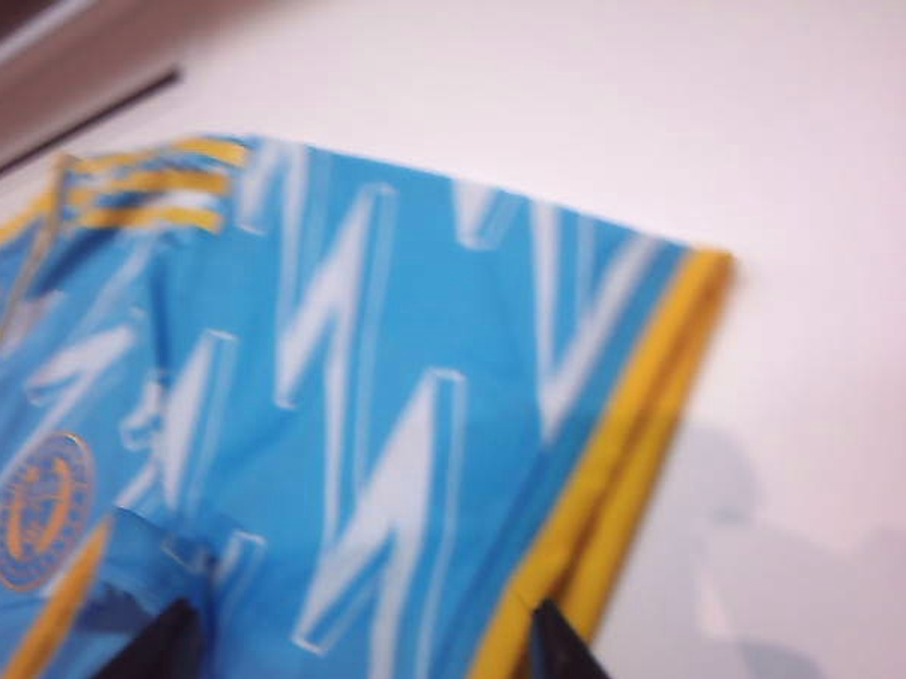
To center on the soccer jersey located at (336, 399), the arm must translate left.
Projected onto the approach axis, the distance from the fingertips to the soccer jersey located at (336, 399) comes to 145 mm.
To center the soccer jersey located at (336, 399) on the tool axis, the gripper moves 30 mm to the left and 63 mm down.
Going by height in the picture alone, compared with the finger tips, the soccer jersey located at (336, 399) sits higher.
